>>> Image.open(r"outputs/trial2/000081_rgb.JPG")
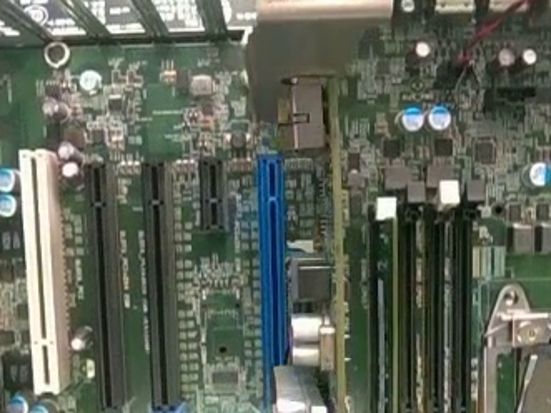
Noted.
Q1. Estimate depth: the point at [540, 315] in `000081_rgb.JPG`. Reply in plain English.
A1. From where the picture was taken, the point at [540, 315] in `000081_rgb.JPG` is about 23.7 centimeters away.

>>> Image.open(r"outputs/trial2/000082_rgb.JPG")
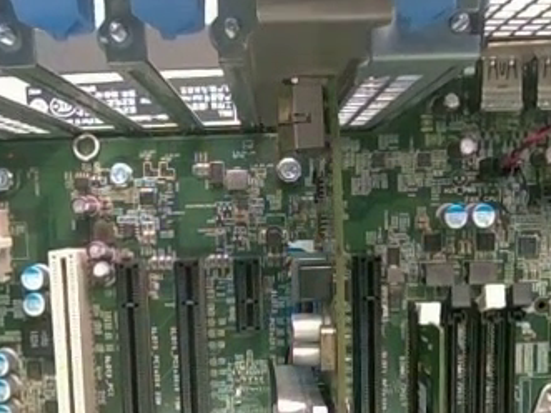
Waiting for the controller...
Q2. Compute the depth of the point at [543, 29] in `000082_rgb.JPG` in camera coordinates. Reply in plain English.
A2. The camera is separated from the point at [543, 29] in `000082_rgb.JPG` by 18.7 centimeters.

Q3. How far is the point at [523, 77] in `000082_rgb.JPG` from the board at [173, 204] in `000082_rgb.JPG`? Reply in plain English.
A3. The vector from the point at [523, 77] in `000082_rgb.JPG` to the board at [173, 204] in `000082_rgb.JPG` has a length of 12.4 centimeters.

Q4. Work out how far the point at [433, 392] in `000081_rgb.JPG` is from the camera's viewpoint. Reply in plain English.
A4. The point at [433, 392] in `000081_rgb.JPG` appears at a camera distance of 23.7 centimeters.

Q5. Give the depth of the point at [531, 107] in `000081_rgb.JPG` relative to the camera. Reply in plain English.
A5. Measured from the camera, the point at [531, 107] in `000081_rgb.JPG` is 24.2 centimeters away.

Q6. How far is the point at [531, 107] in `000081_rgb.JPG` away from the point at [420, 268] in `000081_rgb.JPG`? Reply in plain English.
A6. The vector from the point at [531, 107] in `000081_rgb.JPG` to the point at [420, 268] in `000081_rgb.JPG` has a length of 7.0 centimeters.

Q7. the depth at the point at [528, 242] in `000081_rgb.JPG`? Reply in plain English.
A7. The camera sees the point at [528, 242] in `000081_rgb.JPG` at a depth of 23.3 centimeters.

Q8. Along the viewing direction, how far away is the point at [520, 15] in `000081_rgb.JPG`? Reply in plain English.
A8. The point at [520, 15] in `000081_rgb.JPG` is at a depth of 23.3 centimeters.

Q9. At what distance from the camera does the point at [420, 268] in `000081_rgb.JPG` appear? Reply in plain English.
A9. Measured from the camera, the point at [420, 268] in `000081_rgb.JPG` is 24.0 centimeters away.

